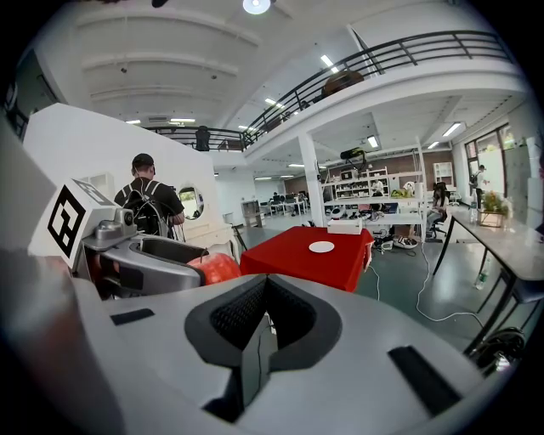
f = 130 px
camera depth of pixel x=280, y=211 - 6.04 m.
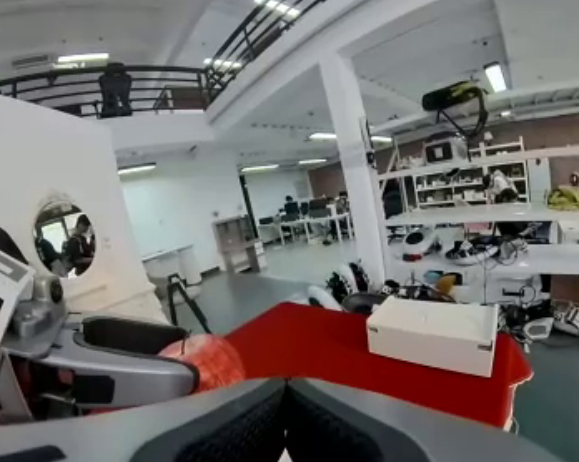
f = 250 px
camera depth of pixel x=388, y=338 - 0.45 m.
